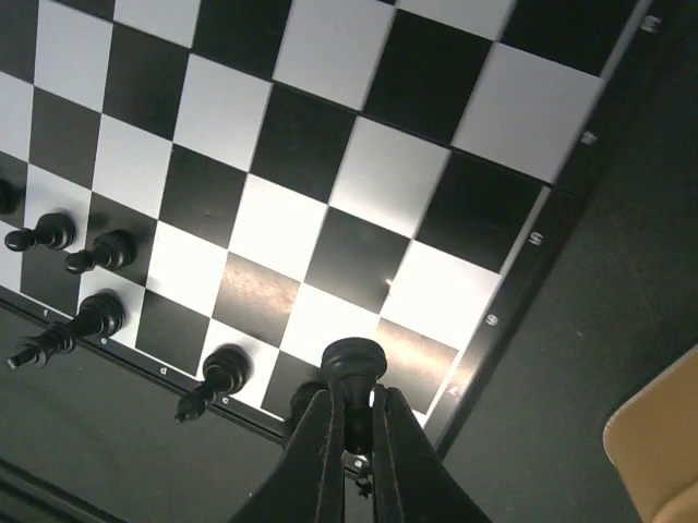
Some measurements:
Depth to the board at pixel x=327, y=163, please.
0.145 meters

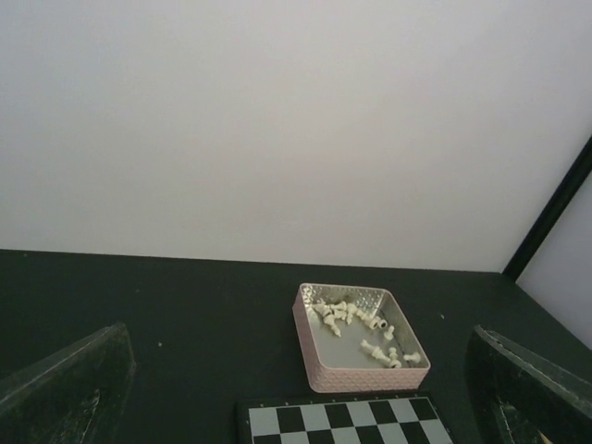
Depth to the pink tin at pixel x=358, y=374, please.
0.481 meters

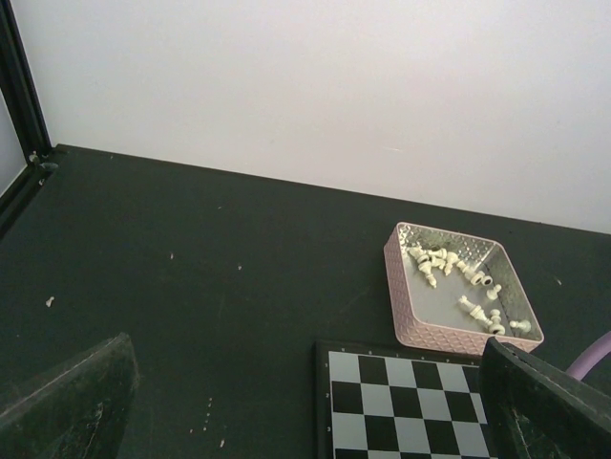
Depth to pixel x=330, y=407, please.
0.364 meters

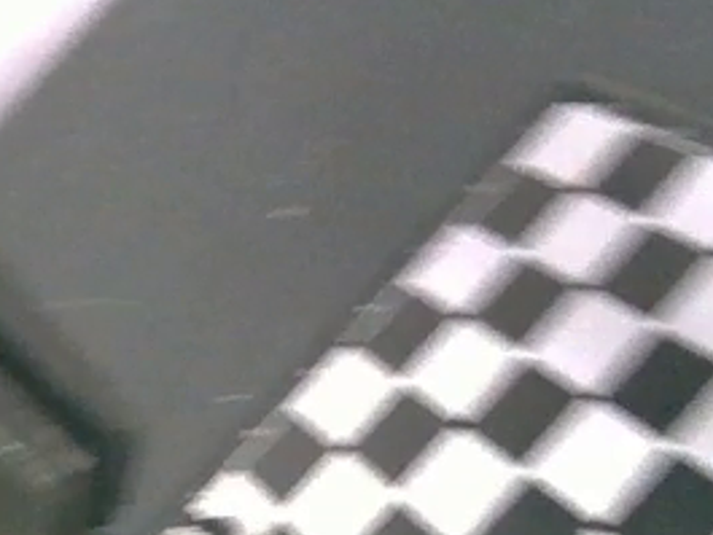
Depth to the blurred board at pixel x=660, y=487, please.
0.309 meters

